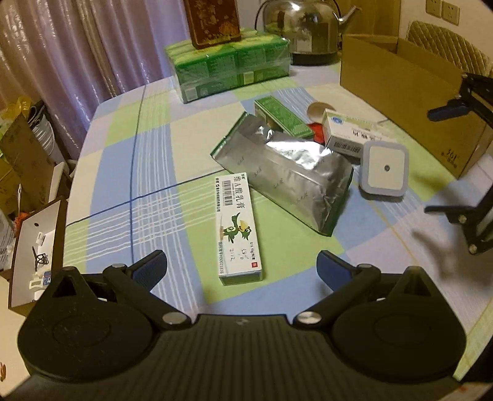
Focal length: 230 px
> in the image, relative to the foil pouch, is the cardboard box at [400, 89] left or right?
right
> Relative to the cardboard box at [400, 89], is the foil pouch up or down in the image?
down
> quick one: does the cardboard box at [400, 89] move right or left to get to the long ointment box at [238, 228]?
left
